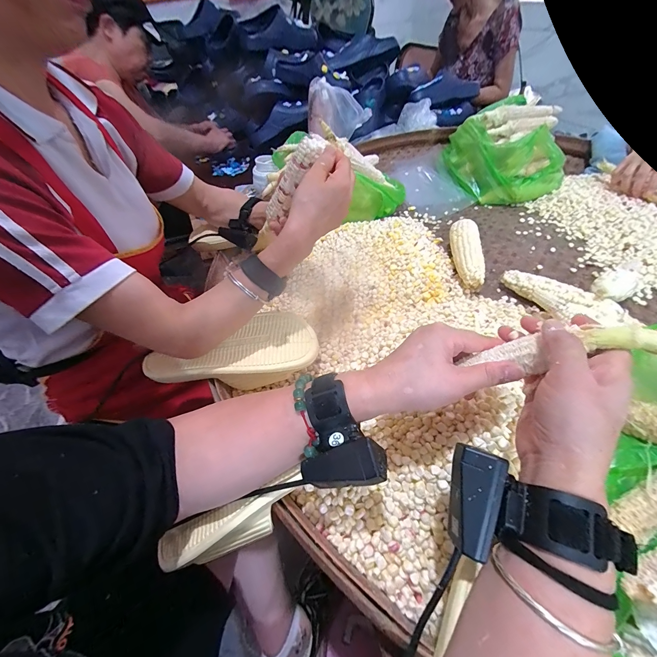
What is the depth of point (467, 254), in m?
0.533
